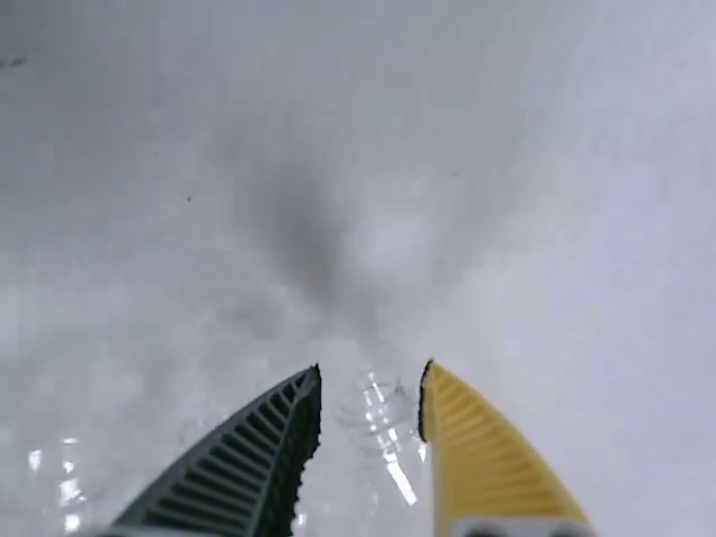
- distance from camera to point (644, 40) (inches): 4.1
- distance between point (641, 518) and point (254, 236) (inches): 6.0
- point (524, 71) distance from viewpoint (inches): 4.1
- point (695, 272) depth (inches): 4.9
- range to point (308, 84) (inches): 4.1
